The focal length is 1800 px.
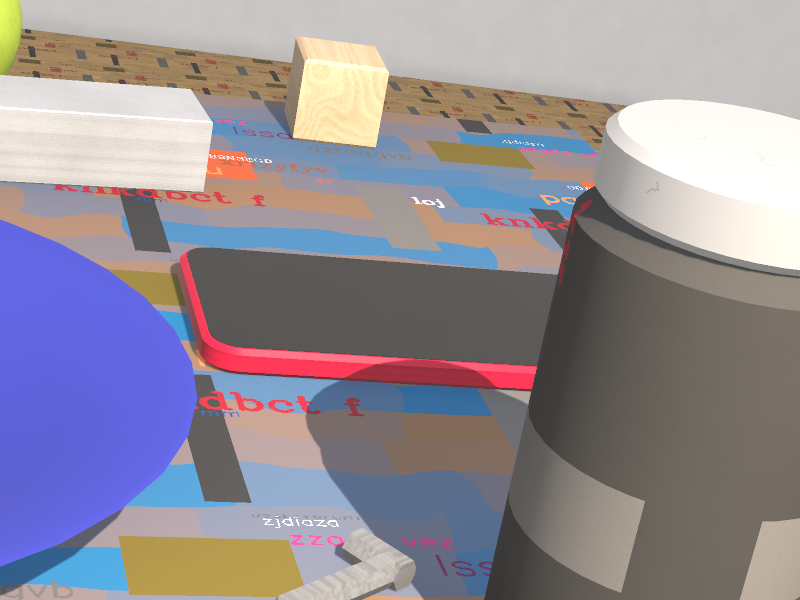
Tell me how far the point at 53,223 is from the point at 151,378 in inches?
5.95

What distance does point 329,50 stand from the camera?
71.2 centimetres

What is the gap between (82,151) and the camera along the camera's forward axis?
615 millimetres

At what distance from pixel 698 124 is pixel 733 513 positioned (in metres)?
0.078

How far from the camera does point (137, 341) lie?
0.468 metres

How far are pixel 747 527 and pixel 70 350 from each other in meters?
0.198

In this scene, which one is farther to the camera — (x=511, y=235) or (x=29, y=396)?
(x=511, y=235)

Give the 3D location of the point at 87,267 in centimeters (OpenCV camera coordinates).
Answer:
(-8.7, -0.9, 49.9)

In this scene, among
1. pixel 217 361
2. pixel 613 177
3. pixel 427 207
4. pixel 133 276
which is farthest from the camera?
pixel 427 207

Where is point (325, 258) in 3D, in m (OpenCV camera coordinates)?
(-0.024, -0.013, 0.576)

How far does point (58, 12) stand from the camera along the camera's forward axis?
13.212 feet

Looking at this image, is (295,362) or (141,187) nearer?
(295,362)

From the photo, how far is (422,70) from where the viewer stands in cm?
421.5

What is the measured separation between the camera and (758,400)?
0.339 m

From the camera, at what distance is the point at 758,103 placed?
438.2 cm

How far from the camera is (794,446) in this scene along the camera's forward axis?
34.5cm

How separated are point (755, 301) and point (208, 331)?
21.5 cm
